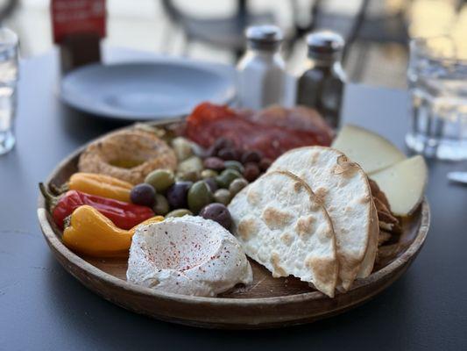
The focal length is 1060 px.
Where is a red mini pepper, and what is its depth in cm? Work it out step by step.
Position in the image: (99, 204)
Edge pixels: (45, 200), (153, 216)
Size in pixels = sqrt((153 - 45)^2 + (216 - 200)^2) = 109 px
Physical size ≈ 9.1 cm
Distance from the camera = focal length * physical size / size in pixels = 1060 * 9.1 / 109 = 88.5 cm
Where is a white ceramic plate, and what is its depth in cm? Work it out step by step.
Position in the image: (148, 88)
Edge pixels: (60, 93), (234, 82)
Size in pixels = sqrt((234 - 60)^2 + (93 - 82)^2) = 174 px
Physical size ≈ 20.4 cm
Distance from the camera = focal length * physical size / size in pixels = 1060 * 20.4 / 174 = 124.3 cm
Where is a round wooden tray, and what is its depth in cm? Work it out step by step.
Position in the image: (235, 300)
Edge pixels: (59, 261), (392, 282)
Size in pixels = sqrt((392 - 59)^2 + (282 - 261)^2) = 334 px
Physical size ≈ 24.6 cm
Distance from the camera = focal length * physical size / size in pixels = 1060 * 24.6 / 334 = 78.1 cm
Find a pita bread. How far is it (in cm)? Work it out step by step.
Position in the image: (339, 204)
Edge pixels: (311, 146), (371, 271)
Size in pixels = sqrt((371 - 311)^2 + (271 - 146)^2) = 139 px
Physical size ≈ 10.4 cm
Distance from the camera = focal length * physical size / size in pixels = 1060 * 10.4 / 139 = 79.3 cm
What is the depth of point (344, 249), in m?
0.772
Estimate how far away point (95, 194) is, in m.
0.909
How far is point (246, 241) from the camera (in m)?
0.840
